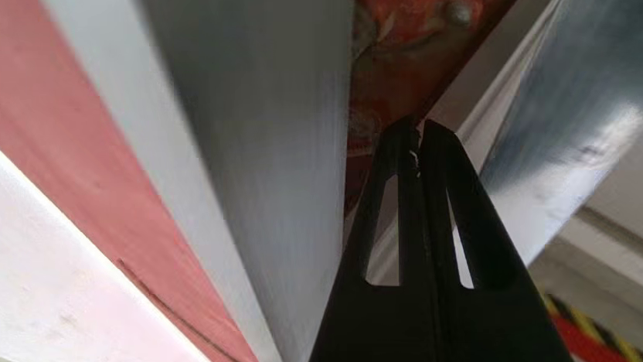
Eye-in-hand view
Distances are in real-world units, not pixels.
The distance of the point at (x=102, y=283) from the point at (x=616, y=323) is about 127 cm.
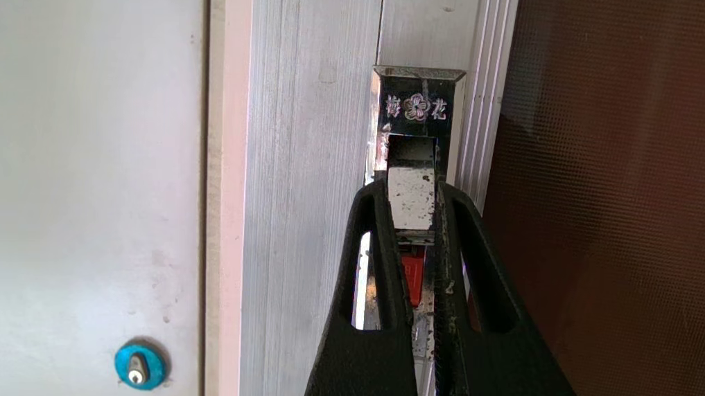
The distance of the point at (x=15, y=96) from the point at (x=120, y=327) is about 21 cm.
